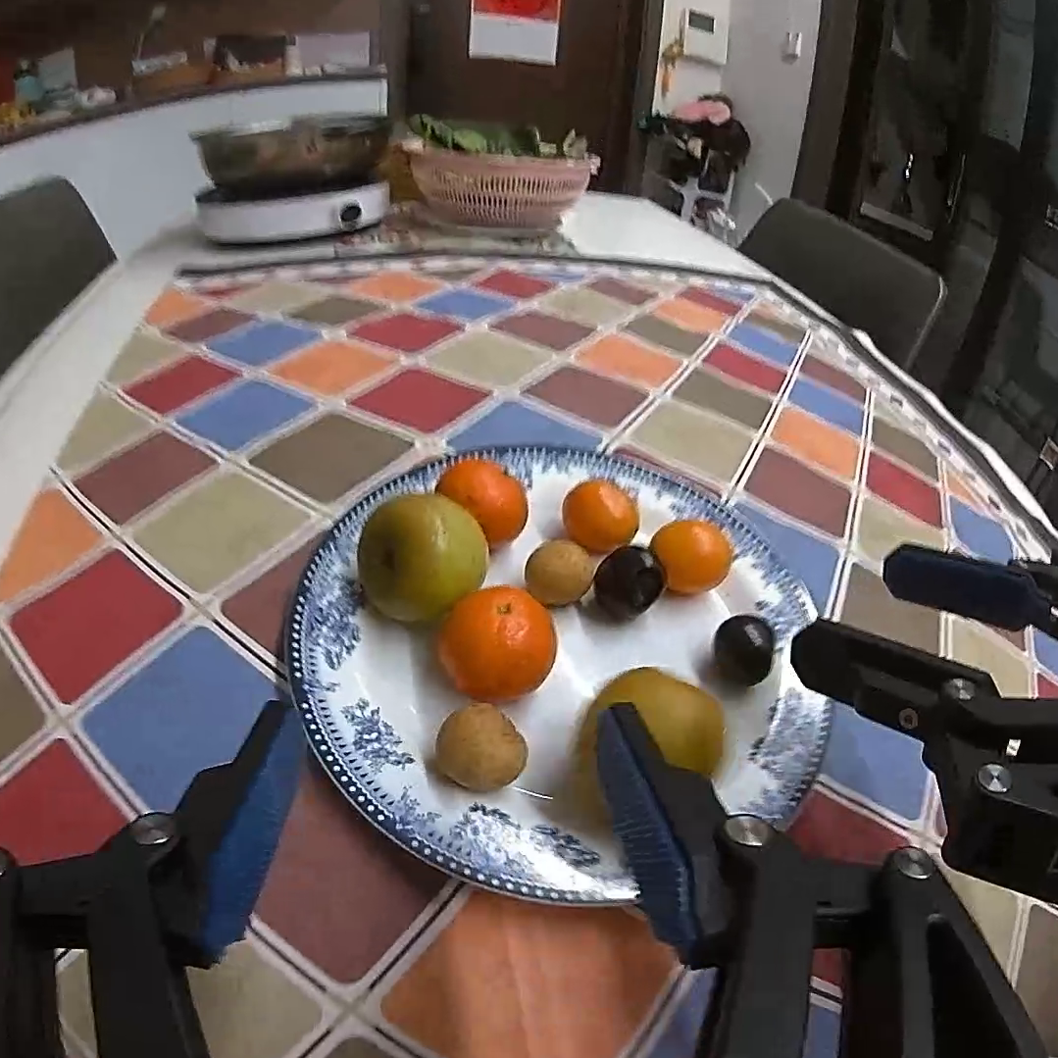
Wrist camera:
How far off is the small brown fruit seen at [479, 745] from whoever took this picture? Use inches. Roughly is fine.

7

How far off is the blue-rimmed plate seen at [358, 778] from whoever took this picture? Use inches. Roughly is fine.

7

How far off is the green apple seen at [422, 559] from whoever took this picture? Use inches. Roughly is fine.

8

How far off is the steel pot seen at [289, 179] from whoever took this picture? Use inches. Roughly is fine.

22

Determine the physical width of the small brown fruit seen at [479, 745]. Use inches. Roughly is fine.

1

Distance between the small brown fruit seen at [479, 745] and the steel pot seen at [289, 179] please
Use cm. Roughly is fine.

65

